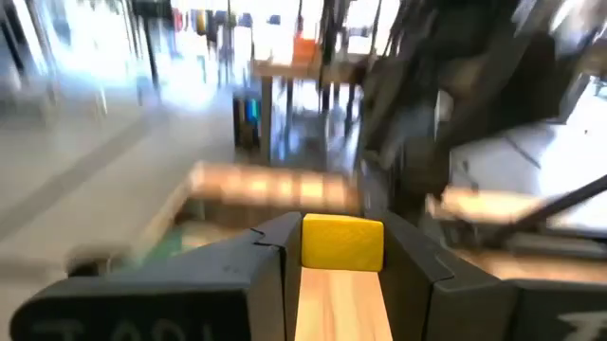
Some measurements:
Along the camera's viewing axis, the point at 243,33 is 12.5 ft out.
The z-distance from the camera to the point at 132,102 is 11.6 ft.
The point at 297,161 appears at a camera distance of 7.8 ft.
